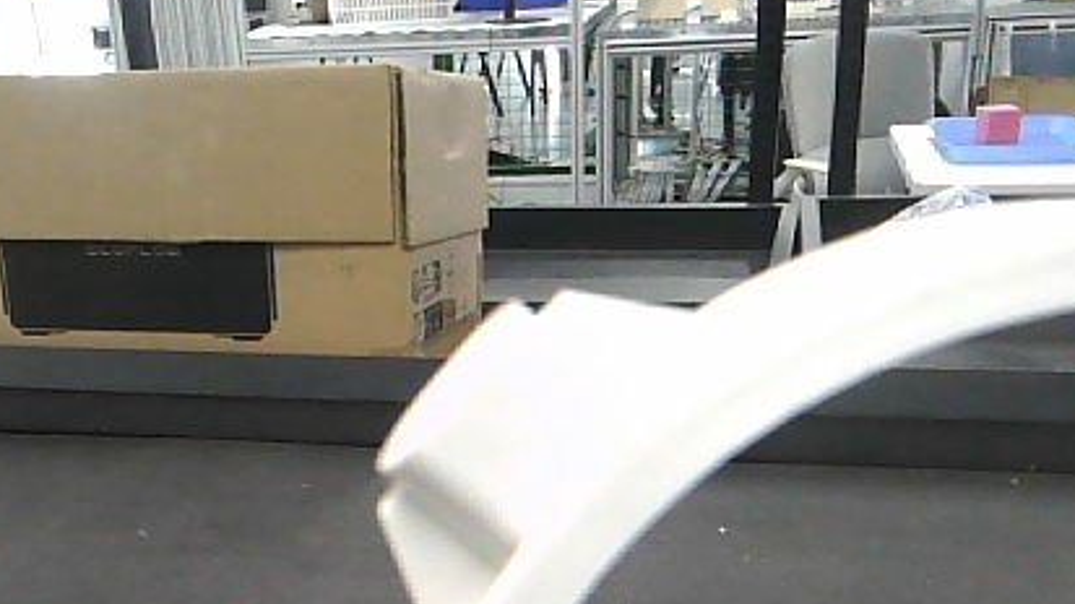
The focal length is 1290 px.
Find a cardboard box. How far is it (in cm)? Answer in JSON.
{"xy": [209, 209], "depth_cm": 99.4}
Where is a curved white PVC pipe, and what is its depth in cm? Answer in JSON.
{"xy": [579, 412], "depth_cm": 9.3}
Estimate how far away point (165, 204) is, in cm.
100.1
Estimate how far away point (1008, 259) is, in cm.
8.5
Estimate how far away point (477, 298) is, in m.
1.18
